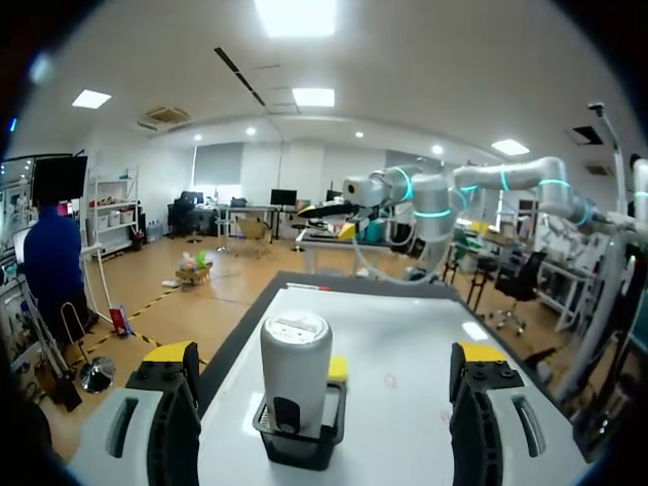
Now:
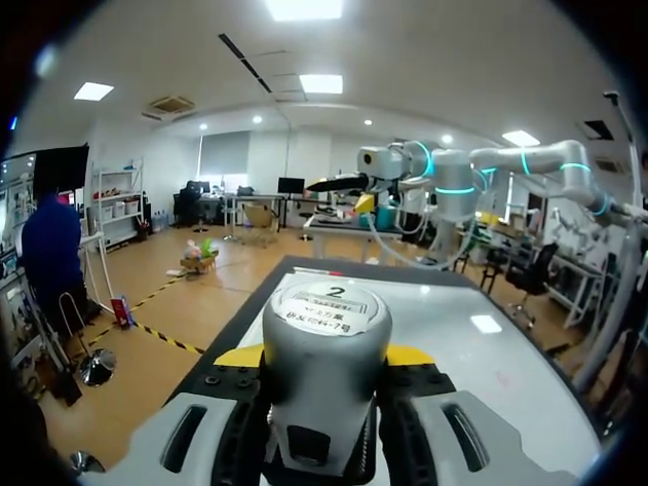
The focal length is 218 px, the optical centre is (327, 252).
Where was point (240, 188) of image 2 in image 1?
[234, 199]
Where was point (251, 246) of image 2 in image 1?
[244, 257]
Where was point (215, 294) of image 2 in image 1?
[210, 305]
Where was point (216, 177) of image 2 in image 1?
[209, 187]
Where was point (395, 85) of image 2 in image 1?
[386, 98]
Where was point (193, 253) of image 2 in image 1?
[188, 264]
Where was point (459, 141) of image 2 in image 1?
[449, 151]
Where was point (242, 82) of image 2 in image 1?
[237, 95]
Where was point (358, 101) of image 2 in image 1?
[350, 114]
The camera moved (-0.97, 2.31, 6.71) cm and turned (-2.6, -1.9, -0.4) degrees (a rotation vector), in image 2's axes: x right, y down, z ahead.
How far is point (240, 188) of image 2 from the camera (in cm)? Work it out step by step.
Same point in image 1: (234, 199)
Lens distortion: too large to triangulate
Depth ≈ 476.4 cm
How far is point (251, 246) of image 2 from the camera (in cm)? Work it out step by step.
Same point in image 1: (244, 257)
Lens distortion: small
Corrected for the turn = (244, 257) rotated by (2.6, 1.9, 0.4) degrees = (252, 247)
Shift in x = 252 - 251 = 1 px, too small to triangulate
Depth ≈ 351.8 cm
